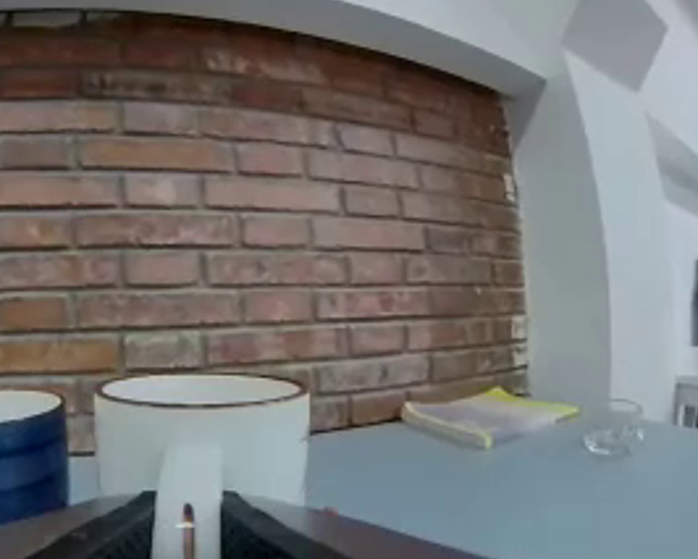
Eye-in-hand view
What's the depth to the white cup at (200, 439) (millimetres)? Format: JSON

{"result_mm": 104}

Let me check the distance from the spot at (6, 324) to the yellow booklet at (486, 415). Answer in millimetres. Format: JSON

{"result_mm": 747}

Distance of the yellow booklet at (486, 415) from camera < 1000 mm? Format: JSON

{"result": true}

Say the depth of the spot at (355, 266). Answer in millimetres. Format: JSON

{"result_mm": 687}

The spot at (6, 324) — depth (millimetres)? Format: JSON

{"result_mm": 383}

Which one is less deep in the scene, the spot at (268, 552) or the spot at (90, 216)? Format: JSON

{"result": "spot at (268, 552)"}

